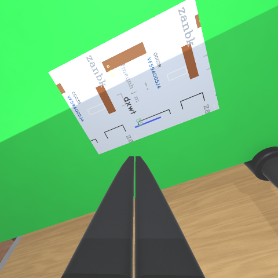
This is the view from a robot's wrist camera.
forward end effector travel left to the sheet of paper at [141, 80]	27 cm
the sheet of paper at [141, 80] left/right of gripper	right
